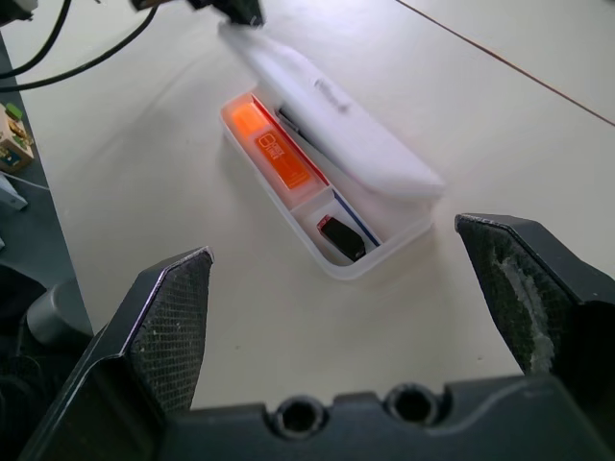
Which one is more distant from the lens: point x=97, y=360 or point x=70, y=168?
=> Point x=70, y=168.
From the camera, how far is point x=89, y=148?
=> 355 millimeters.
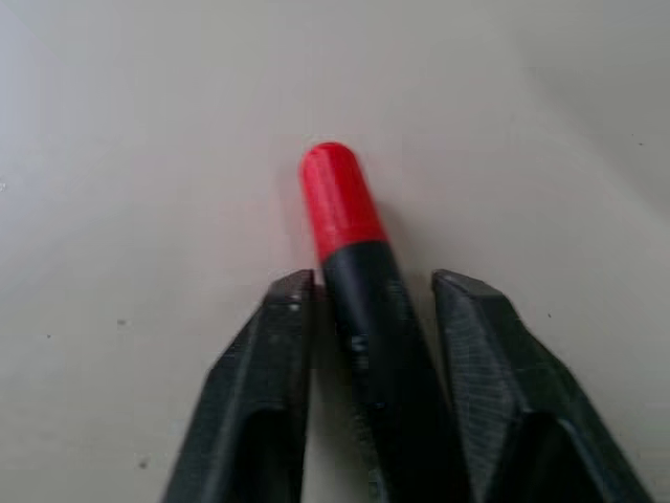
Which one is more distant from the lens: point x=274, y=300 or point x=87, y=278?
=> Point x=87, y=278.
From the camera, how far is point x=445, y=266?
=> 102 millimeters.
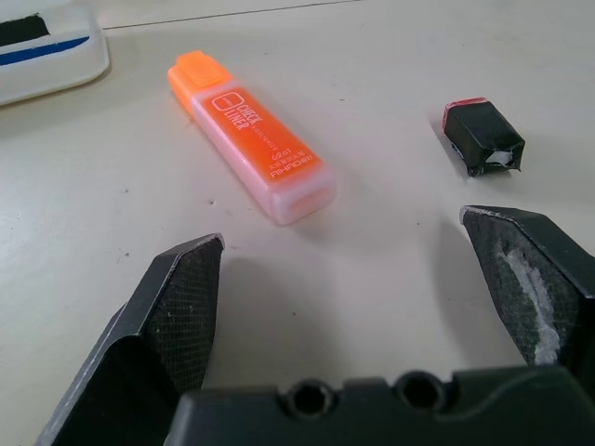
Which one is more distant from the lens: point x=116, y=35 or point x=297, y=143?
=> Point x=116, y=35.
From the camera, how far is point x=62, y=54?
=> 175 millimeters.
